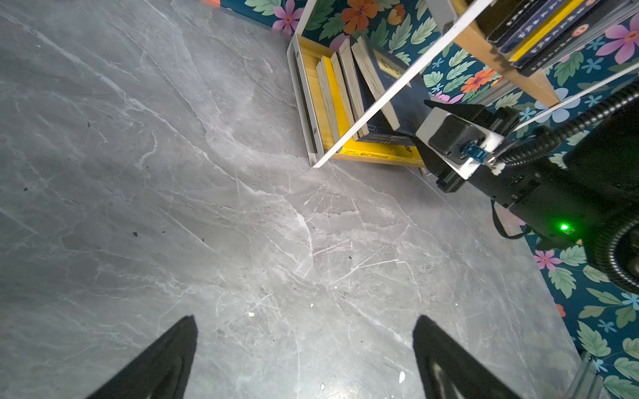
> What's the along-axis gap between the gripper tips and the yellow book at (553, 20)? Answer in centimeters.
14.0 cm.
> Measure the sideways offset of the yellow book at (553, 20) from the jaws. Answer in centimeters.
18.5 cm right.
